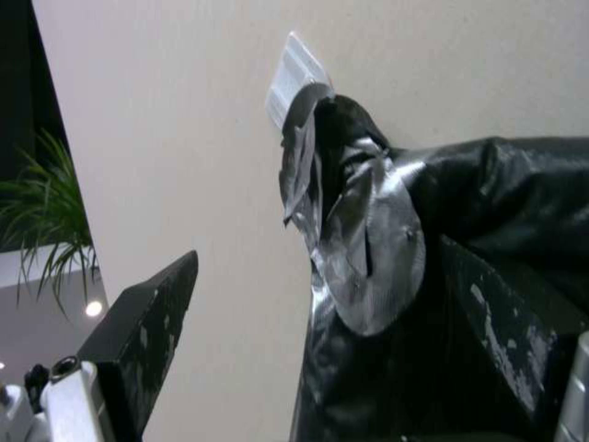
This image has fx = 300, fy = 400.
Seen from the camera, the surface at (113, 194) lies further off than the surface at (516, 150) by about 37.2 cm.
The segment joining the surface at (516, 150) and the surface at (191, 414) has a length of 37.7 cm.
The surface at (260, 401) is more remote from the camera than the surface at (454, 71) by 12.6 cm.
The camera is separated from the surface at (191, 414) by 35.7 cm.
